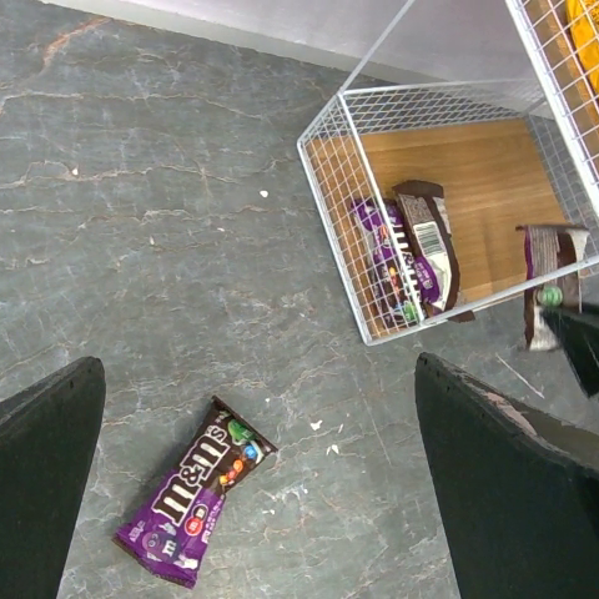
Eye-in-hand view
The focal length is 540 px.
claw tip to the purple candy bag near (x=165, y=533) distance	0.25m
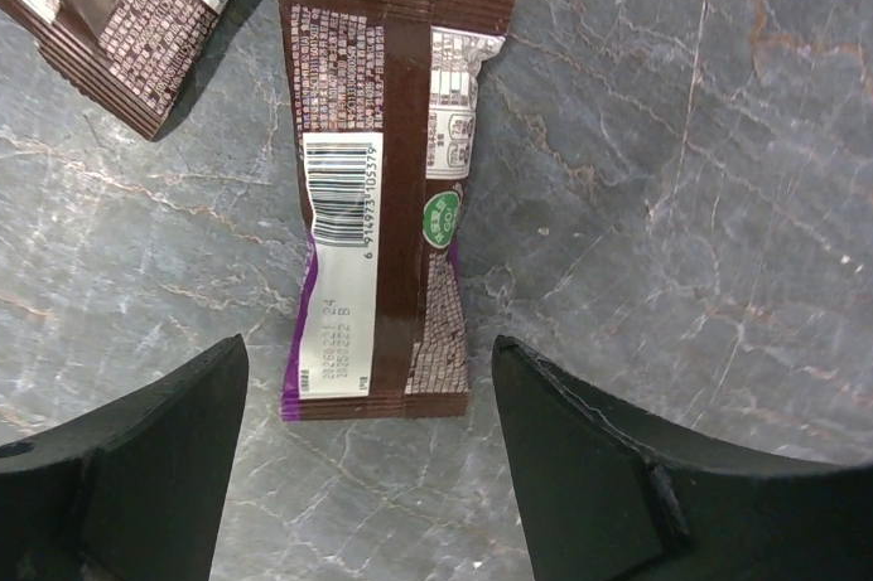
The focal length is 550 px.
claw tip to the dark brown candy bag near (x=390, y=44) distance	0.08m
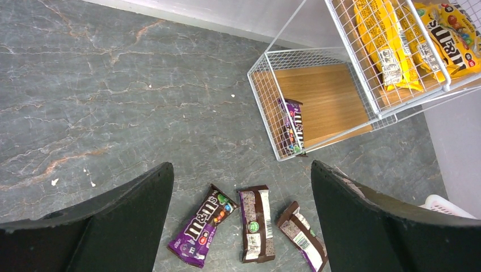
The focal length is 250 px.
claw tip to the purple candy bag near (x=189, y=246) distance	0.27m
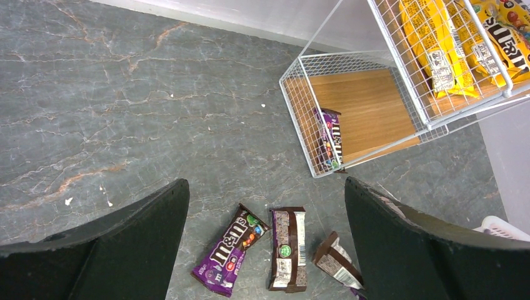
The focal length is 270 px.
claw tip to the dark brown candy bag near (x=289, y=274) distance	0.31m
